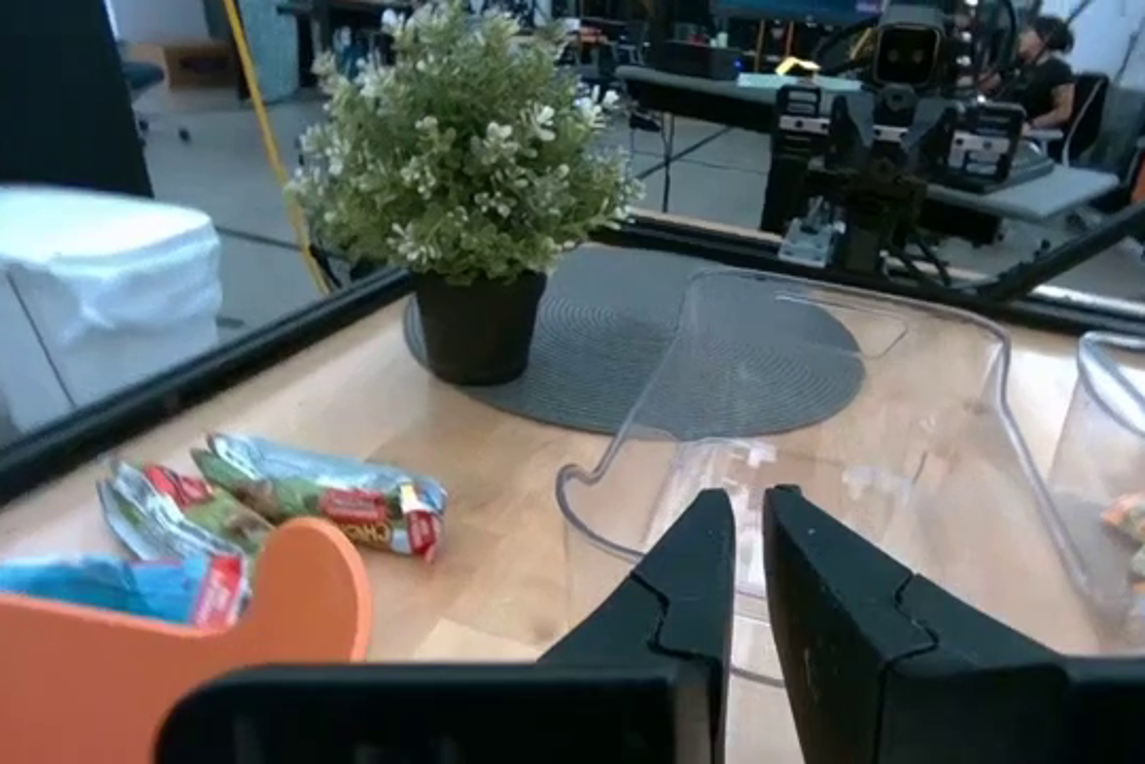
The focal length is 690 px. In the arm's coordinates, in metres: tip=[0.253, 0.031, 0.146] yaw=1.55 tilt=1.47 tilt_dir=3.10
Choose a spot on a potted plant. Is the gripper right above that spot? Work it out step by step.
Potted plant: pixel (469, 181)
Spot straight below the gripper: below the picture
Error right in the picture ~ -0.122 m
Error up in the picture ~ 0.291 m
Picture right, in the arm's axes = (cos(yaw), sin(yaw)) = (cos(1.55), sin(1.55)) = (0.021, 1.000)
Picture up, in the arm's axes = (-sin(yaw), cos(yaw)) = (-1.000, 0.021)
Move = error right * picture right + error up * picture up = -0.122 * (0.021, 1.000) + 0.291 * (-1.000, 0.021) = (-0.294, -0.116) m
Target = tip + move = (0.253, 0.031) + (-0.294, -0.116) = (-0.041, -0.085) m
Distance to move = sqrt((-0.294)**2 + (-0.116)**2) = 0.316 m
Lined up (within 0.02 m)? 0.316 >= 0.02, so no
